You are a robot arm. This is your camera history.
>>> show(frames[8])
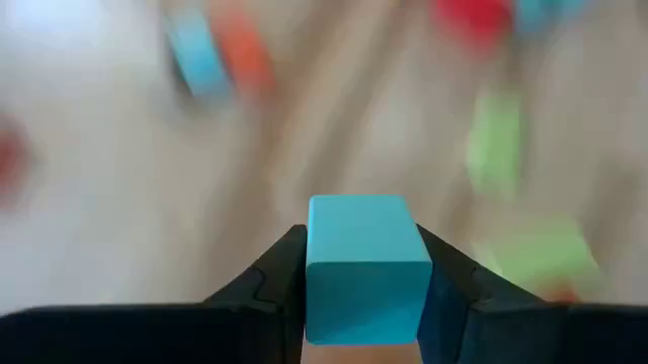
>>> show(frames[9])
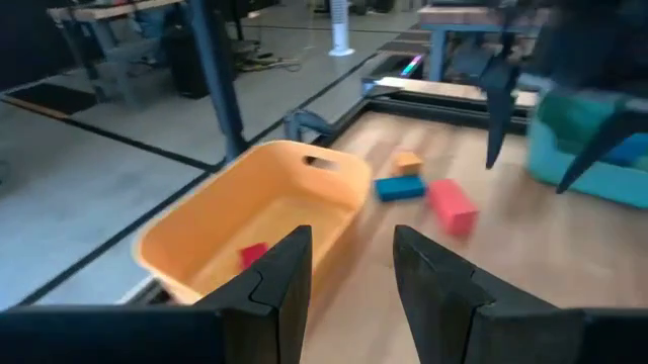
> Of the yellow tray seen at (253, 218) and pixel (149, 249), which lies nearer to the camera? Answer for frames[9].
Pixel (149, 249).
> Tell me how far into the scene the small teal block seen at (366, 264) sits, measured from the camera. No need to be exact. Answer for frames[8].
0.08 metres.
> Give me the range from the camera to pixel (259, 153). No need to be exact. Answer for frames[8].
0.25 metres.
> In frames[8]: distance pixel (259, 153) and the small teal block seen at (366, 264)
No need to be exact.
0.19 metres.
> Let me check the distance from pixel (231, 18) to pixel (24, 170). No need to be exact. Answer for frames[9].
2.98 metres.
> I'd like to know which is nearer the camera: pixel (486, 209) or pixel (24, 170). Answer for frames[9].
Pixel (486, 209).
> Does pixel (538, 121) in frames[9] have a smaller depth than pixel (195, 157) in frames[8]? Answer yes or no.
No.
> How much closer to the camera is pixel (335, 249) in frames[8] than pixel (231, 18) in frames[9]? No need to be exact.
4.16 metres.
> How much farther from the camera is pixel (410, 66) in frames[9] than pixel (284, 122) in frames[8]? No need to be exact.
1.49 metres.
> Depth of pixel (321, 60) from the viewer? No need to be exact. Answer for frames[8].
0.26 metres.
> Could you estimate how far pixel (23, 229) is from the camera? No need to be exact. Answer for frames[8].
0.25 metres.
